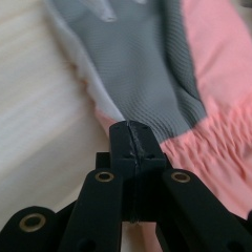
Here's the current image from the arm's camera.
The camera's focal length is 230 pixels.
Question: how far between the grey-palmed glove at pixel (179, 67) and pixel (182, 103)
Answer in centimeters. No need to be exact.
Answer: 3cm

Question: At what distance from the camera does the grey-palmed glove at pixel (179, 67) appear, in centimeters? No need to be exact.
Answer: 16cm

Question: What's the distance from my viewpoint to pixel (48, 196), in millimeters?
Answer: 124mm

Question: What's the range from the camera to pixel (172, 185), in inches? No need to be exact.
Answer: 3in

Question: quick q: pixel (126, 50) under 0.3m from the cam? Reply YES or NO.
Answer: YES

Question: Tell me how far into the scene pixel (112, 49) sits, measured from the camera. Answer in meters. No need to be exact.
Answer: 0.15m

